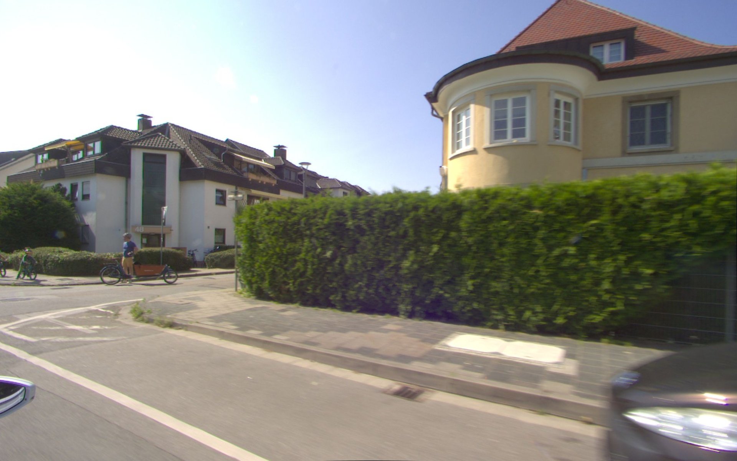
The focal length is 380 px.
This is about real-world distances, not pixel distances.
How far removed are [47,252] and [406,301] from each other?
16806mm

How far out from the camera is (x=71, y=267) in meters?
15.6

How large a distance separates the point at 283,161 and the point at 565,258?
3221 centimetres

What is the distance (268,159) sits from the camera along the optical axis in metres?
37.2

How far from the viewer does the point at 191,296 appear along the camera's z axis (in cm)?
983

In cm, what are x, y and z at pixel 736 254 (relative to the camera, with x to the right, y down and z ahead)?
(499, 22, 512)

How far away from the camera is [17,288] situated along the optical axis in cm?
1151

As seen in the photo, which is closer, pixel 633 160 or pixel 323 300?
pixel 323 300

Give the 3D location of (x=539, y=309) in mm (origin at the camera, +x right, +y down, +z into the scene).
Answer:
(2825, 1134, 6227)

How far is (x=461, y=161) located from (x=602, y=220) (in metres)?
8.06

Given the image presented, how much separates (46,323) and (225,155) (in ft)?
84.6

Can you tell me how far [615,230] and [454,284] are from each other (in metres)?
2.68

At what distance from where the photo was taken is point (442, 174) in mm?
15391

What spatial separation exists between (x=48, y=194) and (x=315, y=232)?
75.4ft

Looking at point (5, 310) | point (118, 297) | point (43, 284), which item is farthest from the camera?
point (43, 284)

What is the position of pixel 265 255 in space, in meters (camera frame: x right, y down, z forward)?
(-2.59, 0.43, 9.44)

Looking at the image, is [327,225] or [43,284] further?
[43,284]

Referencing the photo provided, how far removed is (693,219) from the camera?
5264 millimetres

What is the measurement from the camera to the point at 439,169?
1524 centimetres

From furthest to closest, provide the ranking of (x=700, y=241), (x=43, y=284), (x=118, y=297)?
(x=43, y=284)
(x=118, y=297)
(x=700, y=241)

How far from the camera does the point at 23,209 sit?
21.2 metres

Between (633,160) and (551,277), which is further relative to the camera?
(633,160)

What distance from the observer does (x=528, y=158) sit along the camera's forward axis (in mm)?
12088
